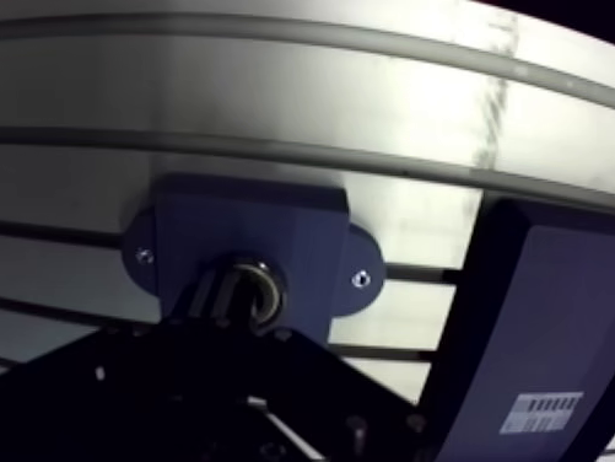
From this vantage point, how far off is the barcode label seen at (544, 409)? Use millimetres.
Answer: Around 251 mm.
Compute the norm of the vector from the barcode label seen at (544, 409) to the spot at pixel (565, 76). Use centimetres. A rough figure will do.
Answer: Around 20 cm.
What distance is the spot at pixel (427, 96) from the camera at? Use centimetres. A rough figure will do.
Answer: Around 18 cm.
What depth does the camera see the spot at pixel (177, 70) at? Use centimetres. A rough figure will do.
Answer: Around 17 cm.
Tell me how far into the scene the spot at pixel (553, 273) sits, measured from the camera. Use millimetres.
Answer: Around 208 mm.
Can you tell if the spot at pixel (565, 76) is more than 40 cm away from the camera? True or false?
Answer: False.
